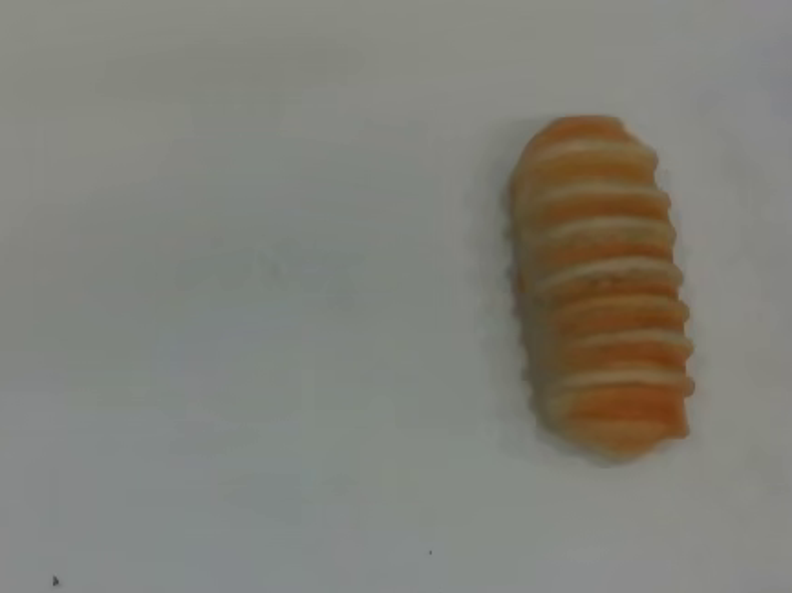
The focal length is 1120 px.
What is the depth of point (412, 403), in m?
0.480
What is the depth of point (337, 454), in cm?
47.3
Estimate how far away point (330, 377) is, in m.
0.483
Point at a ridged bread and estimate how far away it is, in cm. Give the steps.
Pixel: (599, 282)
Opposite edges: (571, 115), (627, 459)
Span in the image = √((627 - 571)² + (459 - 115)²) = 349 px
Physical span ≈ 15.2 cm
Distance from the camera = focal length × physical span / span in the image = 1120 × 15.2 / 349 = 48.8 cm
